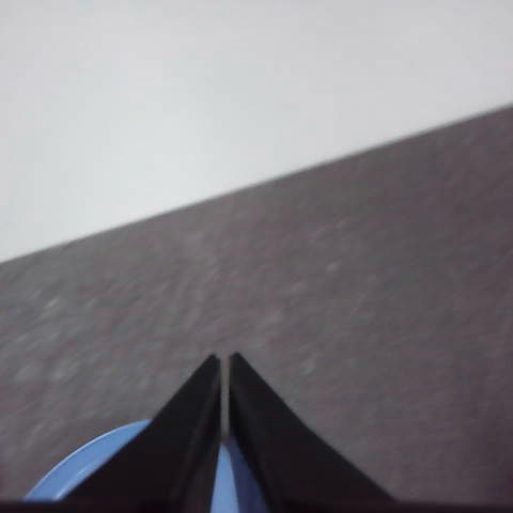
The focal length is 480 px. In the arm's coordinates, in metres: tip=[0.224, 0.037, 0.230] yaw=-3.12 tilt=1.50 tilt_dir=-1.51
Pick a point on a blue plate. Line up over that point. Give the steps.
Blue plate: at (89, 456)
Going straight down, the gripper lands: below the picture
Gap right in the picture ≈ -0.199 m
Gap up in the picture ≈ 0.183 m
Picture right, in the arm's axes = (cos(yaw), sin(yaw)) = (cos(-3.12), sin(-3.12)) = (-1.000, -0.022)
Picture up, in the arm's axes = (-sin(yaw), cos(yaw)) = (0.022, -1.000)
Move = gap right × picture right + gap up × picture up = -0.199 × (-1.000, -0.022) + 0.183 × (0.022, -1.000) = (0.203, -0.179) m
Goal = tip + move = (0.224, 0.037) + (0.203, -0.179) = (0.427, -0.142) m
Length of the move = √(0.203² + (-0.179)²) = 0.271 m
Lined up already (within 0.02 m)? 0.271 ≥ 0.02, so no
